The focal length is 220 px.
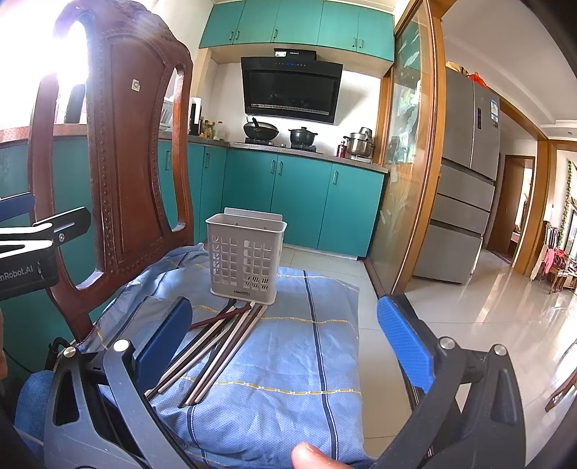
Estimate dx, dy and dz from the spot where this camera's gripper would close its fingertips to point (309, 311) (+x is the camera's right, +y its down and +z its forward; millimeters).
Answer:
(48, 114, 289)

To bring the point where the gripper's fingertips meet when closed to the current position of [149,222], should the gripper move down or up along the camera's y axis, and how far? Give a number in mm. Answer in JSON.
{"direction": "up", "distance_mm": 60}

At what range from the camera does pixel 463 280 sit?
1.51m

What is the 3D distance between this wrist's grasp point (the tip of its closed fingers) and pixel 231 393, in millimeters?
198

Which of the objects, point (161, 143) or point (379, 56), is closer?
point (161, 143)

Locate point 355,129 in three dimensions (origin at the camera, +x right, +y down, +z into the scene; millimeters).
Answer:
(696, -1034, 1939)

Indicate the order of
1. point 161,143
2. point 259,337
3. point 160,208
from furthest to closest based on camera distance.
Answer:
point 161,143, point 160,208, point 259,337

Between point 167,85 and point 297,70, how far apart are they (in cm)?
165.8

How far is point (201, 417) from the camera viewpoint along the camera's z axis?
17.7 cm

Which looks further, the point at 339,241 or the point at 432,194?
the point at 339,241

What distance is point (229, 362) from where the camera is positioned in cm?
27.3

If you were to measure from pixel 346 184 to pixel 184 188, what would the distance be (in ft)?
4.45

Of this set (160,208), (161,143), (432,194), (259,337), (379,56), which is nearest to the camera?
(259,337)

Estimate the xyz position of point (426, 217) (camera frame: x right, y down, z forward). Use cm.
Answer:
(80.9, -9.8, 108.7)

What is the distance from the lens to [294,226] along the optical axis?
1783 millimetres

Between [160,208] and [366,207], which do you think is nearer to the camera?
[160,208]

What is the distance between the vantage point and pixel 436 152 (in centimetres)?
93.1

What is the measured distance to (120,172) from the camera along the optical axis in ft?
0.95

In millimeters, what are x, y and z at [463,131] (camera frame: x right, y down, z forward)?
(1390, -803, 1172)

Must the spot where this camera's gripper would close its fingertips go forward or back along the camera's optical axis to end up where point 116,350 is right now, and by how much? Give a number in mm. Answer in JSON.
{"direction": "back", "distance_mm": 73}

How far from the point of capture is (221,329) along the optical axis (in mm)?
335

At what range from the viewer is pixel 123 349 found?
58 mm

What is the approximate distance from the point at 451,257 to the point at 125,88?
2.12 metres

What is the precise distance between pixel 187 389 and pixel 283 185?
1594 millimetres

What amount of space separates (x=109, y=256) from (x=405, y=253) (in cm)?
121.7

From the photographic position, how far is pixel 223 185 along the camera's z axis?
1.76 meters

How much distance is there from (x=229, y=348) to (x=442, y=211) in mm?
1735
